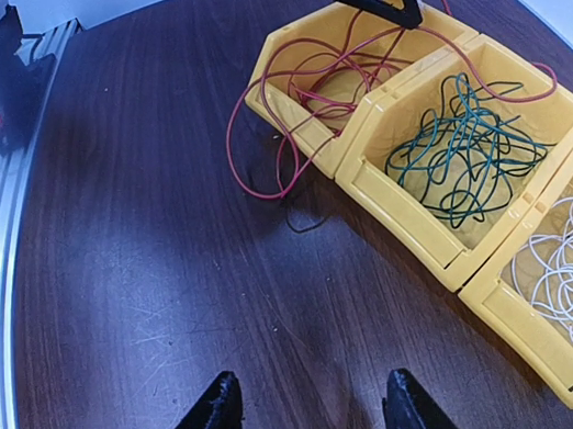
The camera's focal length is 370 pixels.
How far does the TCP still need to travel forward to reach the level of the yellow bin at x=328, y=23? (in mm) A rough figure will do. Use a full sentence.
Counting only the direction the gripper points, the yellow bin at x=328, y=23 is ahead of the jaw tips by 293 mm.

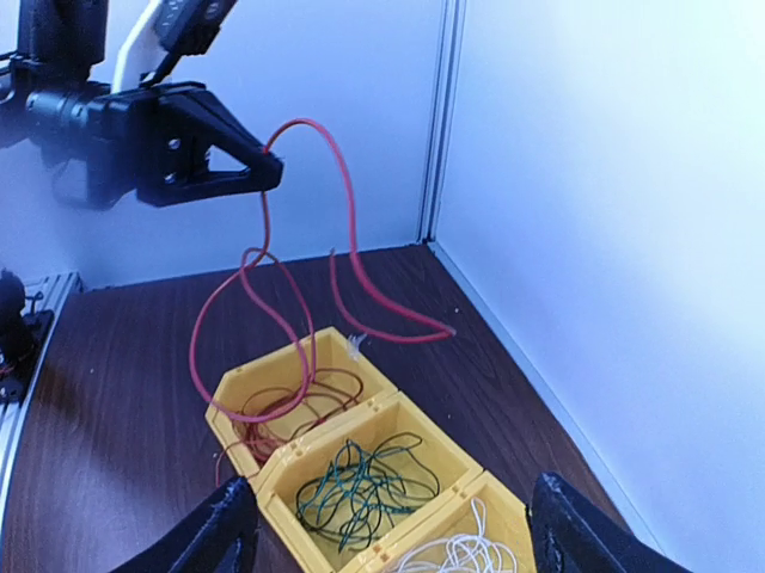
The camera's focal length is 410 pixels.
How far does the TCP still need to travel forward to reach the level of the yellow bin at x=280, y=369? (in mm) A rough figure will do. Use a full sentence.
Counting only the direction the gripper points, the yellow bin at x=280, y=369 is ahead of the jaw tips by 302 mm.

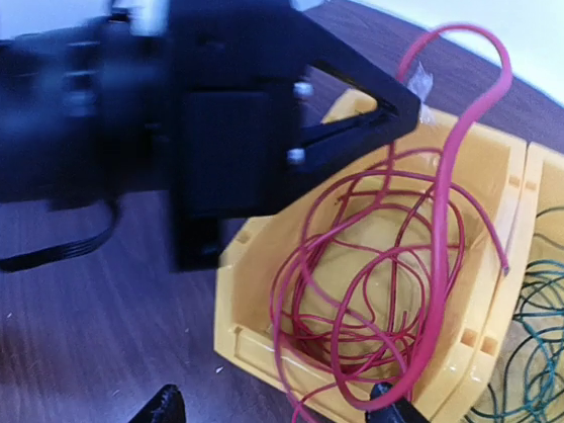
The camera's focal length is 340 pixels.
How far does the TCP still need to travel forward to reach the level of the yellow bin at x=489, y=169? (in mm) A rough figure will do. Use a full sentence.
Counting only the direction the gripper points, the yellow bin at x=489, y=169 is ahead of the jaw tips by 106 mm.

